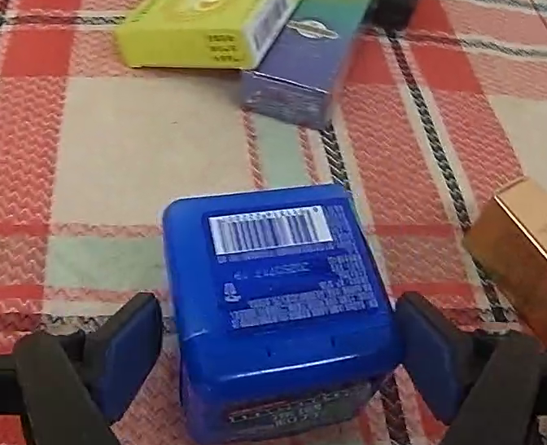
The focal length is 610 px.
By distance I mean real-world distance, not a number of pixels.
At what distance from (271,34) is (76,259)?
12.3 cm

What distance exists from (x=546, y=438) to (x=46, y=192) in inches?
7.97

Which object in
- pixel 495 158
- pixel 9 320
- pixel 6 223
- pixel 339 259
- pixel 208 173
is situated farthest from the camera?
pixel 495 158

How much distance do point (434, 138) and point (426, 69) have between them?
0.163 feet

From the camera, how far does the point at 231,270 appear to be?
0.144m

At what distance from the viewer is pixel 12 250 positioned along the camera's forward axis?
0.663 ft

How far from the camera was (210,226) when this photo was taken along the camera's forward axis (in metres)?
0.150

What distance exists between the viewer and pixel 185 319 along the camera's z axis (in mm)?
136

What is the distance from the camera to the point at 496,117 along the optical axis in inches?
11.12

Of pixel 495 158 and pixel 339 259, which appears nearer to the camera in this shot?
pixel 339 259

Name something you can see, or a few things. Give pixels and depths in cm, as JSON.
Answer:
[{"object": "blue box", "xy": [279, 298], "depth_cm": 14.1}]

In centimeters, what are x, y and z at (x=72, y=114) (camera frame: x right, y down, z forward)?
(-8.5, -4.4, 24.2)

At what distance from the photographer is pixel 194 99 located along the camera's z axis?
257mm

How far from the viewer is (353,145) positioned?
0.254m

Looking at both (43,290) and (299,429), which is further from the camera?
(43,290)

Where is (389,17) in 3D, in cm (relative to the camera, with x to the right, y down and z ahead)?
(6.0, -10.4, 29.4)

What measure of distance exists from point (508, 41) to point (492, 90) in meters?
0.056

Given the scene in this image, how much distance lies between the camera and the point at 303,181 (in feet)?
0.783
